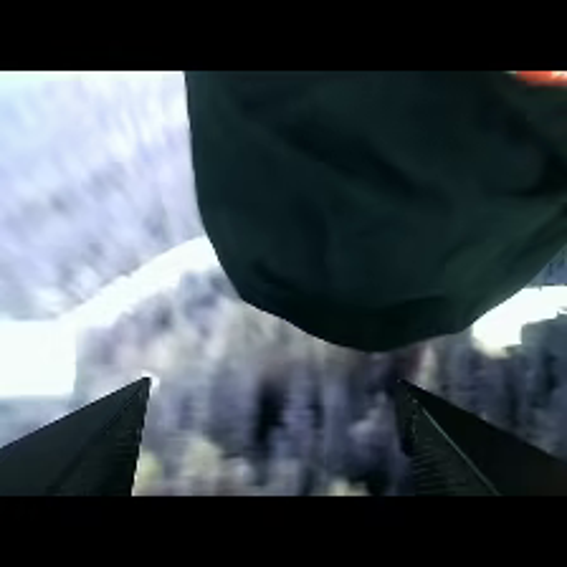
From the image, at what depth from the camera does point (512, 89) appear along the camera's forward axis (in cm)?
30.8

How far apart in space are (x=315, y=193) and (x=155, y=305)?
0.312 ft

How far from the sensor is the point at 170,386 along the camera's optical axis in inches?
11.79

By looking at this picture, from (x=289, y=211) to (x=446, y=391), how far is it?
5.35 inches

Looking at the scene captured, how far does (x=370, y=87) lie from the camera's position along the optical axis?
28.9 centimetres

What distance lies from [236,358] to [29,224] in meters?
0.119

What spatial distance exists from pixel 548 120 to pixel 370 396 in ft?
0.559

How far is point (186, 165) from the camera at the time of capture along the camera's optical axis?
299 mm

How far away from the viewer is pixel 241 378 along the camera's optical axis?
1.010 feet

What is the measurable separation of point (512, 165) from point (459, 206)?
37 millimetres

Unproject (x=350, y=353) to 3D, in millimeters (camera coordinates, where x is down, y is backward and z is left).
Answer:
(32, -324, -46)

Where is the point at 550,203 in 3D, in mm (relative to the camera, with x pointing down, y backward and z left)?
(-47, -317, -149)

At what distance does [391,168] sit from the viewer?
0.973 ft

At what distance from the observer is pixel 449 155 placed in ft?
0.994

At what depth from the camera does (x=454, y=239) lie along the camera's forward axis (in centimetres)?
31.1

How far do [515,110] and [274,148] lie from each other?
0.416ft

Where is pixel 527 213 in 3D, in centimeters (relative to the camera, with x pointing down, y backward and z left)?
(-4.1, -31.6, -13.7)

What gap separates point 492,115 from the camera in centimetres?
30.6
